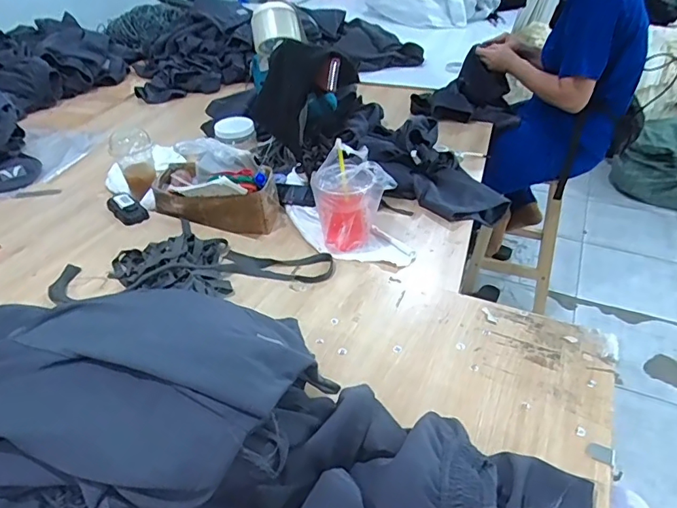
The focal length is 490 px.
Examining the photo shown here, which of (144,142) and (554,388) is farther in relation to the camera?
(144,142)

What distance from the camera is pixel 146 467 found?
0.393 m

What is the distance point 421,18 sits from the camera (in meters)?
2.167

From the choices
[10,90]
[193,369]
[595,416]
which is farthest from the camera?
[10,90]

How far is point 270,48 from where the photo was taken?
1043 millimetres

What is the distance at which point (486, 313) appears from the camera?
74.2 centimetres

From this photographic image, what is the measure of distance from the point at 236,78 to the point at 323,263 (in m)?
1.032

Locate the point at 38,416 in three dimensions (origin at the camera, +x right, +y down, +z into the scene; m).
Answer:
(-0.254, 0.138, 0.417)

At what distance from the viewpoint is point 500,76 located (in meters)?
1.448

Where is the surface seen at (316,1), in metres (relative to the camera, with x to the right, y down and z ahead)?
(-0.114, -1.329, 2.596)

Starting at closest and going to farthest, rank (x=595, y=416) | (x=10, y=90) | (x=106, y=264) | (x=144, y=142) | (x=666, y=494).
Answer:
(x=595, y=416) → (x=106, y=264) → (x=144, y=142) → (x=666, y=494) → (x=10, y=90)

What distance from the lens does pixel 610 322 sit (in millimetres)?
1716

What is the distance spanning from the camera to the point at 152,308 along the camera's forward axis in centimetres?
51.2

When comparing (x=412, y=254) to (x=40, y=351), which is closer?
(x=40, y=351)

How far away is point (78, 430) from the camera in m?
0.411

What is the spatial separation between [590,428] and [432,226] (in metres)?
0.509

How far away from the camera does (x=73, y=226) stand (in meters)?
0.938

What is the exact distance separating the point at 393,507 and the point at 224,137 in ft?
3.064

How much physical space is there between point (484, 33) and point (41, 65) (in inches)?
70.03

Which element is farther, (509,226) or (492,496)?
(509,226)

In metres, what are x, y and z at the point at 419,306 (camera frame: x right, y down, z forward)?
(0.126, 0.082, 0.768)

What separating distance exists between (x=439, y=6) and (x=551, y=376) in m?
1.925

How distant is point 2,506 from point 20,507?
13 millimetres
